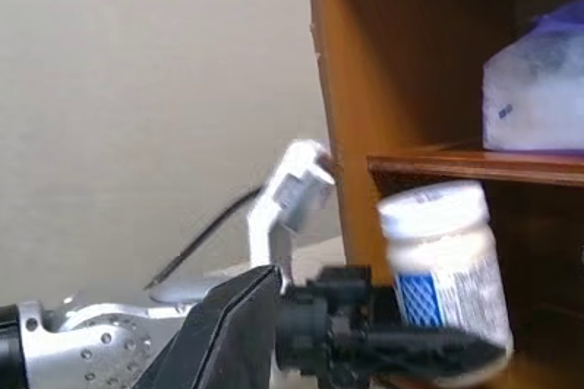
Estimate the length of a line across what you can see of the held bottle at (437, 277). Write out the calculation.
Physical span ≈ 5.2 cm
Edge pixels: (395, 285), (499, 266)
Span in the image = sqrt((499 - 395)^2 + (285 - 266)^2) = 106 px
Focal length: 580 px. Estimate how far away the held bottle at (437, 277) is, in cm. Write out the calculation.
Depth = focal length * physical span / span in the image = 580 * 5.2 / 106 = 28.5 cm
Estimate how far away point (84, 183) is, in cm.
86.3
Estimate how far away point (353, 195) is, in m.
0.374
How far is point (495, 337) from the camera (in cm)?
28.3
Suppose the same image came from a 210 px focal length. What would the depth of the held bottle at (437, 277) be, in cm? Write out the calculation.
Depth = focal length * physical span / span in the image = 210 * 5.2 / 106 = 10.3 cm
